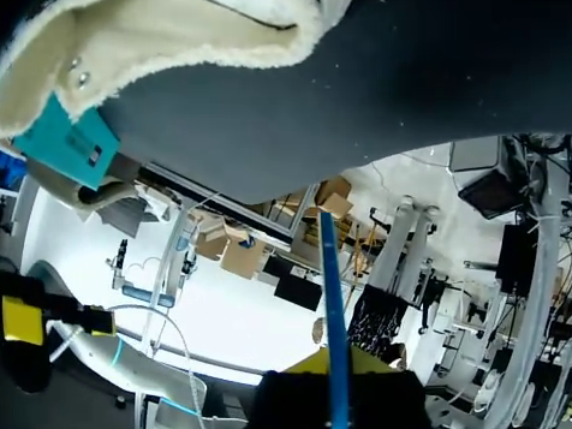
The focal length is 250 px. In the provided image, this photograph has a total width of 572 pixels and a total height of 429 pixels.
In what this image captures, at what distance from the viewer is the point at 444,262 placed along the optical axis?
9.309 feet

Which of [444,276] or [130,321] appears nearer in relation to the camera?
[130,321]

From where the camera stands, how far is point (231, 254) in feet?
5.872

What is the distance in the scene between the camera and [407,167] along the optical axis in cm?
147.8

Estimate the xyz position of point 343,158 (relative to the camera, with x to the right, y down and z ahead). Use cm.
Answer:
(6.0, -6.3, 26.7)

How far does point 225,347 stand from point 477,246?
10.999ft

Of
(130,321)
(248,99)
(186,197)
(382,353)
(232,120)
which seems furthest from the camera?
(130,321)

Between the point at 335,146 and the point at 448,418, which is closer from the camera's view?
the point at 335,146

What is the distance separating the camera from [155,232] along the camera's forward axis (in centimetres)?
286.2

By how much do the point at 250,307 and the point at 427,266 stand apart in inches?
96.93

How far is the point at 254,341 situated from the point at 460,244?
290.6 centimetres

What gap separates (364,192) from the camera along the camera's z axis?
2120 millimetres

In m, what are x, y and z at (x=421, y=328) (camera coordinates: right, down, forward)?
(2.173, 1.849, 3.384)

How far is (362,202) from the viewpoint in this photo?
7.619 feet

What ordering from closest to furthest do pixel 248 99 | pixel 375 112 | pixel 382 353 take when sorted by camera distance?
pixel 375 112 < pixel 248 99 < pixel 382 353

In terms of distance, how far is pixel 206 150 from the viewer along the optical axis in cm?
42.2

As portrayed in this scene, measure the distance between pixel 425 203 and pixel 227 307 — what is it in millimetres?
2631

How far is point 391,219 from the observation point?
2.342 metres

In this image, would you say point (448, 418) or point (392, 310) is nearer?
point (448, 418)

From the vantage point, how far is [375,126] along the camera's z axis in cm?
19.3

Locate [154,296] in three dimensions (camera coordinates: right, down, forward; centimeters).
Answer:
(-70.4, 38.5, 113.9)

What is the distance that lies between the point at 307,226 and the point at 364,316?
1505 millimetres

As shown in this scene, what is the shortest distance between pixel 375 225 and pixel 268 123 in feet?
8.350
